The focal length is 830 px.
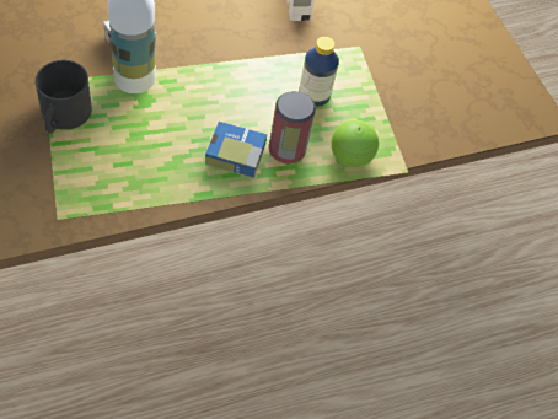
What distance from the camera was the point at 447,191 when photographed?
2.464m

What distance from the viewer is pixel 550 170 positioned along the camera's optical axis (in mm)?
2545

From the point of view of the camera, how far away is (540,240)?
240.7cm

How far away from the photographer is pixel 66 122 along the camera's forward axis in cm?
140.4

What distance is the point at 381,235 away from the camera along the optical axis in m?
2.359

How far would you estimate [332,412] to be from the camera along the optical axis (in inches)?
81.55

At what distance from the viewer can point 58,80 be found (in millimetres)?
1434

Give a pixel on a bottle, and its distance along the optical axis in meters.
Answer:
[132, 26], 1.337 meters

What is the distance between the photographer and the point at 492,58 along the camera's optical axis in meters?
1.617

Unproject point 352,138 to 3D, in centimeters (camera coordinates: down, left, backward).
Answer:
(-11.8, -12.0, -138.6)
